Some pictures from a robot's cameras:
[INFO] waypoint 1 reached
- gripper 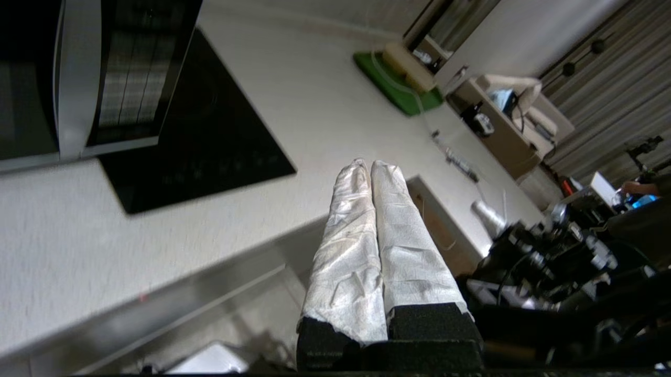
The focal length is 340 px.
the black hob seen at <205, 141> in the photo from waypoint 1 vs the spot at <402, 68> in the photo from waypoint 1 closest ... black hob seen at <205, 141> in the photo from waypoint 1
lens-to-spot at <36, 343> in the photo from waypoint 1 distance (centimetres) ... 32.7
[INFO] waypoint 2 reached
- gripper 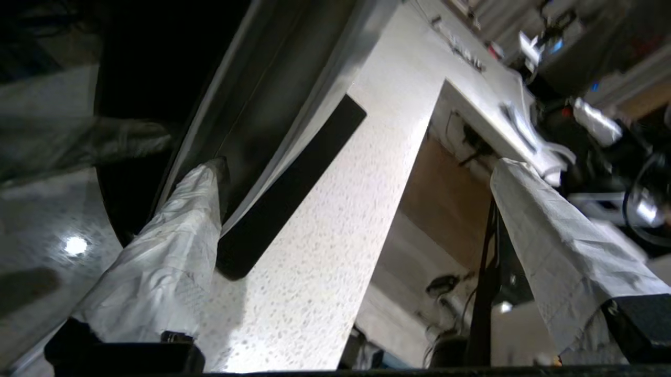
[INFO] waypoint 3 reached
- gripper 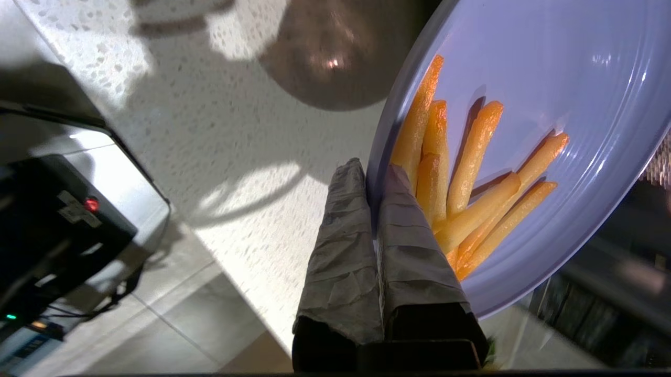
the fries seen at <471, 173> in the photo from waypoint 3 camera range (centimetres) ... 16.6
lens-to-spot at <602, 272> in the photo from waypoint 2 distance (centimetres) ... 7.3
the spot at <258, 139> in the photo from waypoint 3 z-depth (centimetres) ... 22.9
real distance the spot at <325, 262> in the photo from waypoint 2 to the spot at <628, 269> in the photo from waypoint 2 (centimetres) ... 24.7
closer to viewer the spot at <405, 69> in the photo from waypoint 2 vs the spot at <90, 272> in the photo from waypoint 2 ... spot at <90, 272> in the photo from waypoint 2
